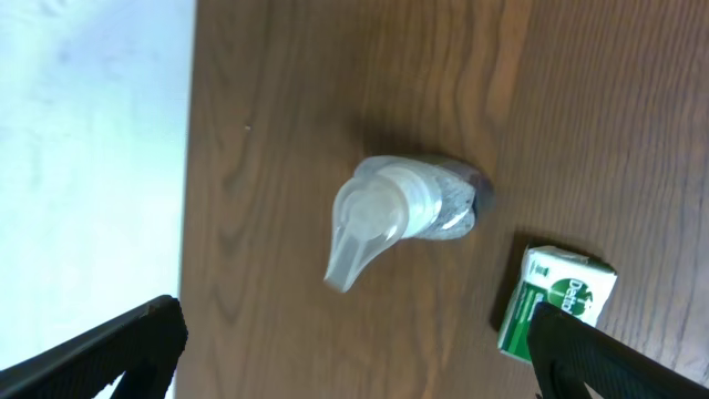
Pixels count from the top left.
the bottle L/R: Right
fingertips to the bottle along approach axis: 4 inches
